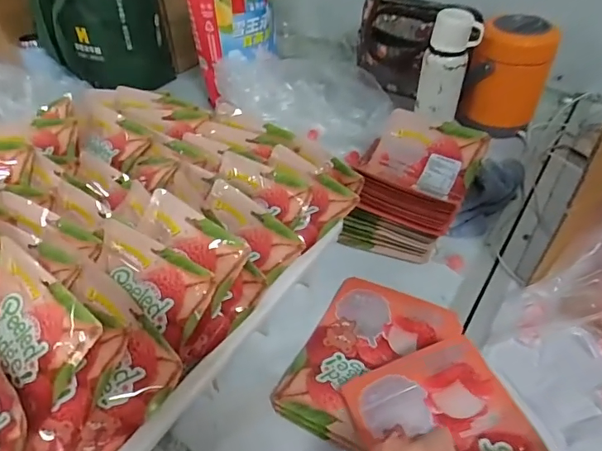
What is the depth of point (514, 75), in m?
0.856
